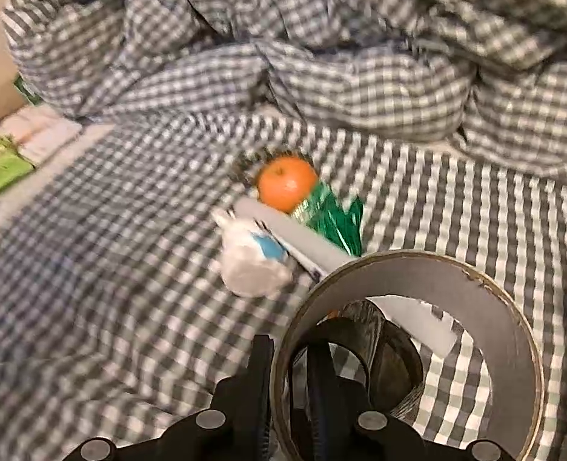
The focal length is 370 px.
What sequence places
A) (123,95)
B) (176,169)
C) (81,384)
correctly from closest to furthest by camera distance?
(81,384)
(176,169)
(123,95)

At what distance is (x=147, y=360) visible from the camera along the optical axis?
0.812 ft

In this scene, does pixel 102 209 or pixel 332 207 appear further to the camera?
pixel 102 209

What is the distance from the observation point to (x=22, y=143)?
517mm

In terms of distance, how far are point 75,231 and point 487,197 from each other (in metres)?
0.42

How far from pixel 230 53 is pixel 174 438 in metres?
0.47

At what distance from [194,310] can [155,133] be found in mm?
290

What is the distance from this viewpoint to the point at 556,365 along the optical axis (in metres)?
0.21

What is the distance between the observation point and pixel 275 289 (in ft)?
0.94

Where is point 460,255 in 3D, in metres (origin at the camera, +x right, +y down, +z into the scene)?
(0.150, 0.020, 0.293)

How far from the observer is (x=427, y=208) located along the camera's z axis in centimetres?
33.4

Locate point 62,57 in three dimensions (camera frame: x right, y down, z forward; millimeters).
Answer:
(-301, -241, 408)

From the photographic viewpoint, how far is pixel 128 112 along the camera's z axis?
0.50 m

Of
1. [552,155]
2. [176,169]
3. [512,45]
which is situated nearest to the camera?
[512,45]

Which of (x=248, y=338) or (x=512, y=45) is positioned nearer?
(x=248, y=338)

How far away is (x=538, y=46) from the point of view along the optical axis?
280mm

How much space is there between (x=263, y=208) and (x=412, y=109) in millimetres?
202

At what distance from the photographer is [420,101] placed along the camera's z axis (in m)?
0.38

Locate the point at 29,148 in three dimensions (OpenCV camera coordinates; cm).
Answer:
(-39.8, -13.4, 48.2)

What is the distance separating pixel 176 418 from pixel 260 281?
0.12 metres

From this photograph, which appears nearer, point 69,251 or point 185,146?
point 69,251

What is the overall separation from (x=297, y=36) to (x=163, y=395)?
1.348 feet

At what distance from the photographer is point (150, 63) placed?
0.47 metres
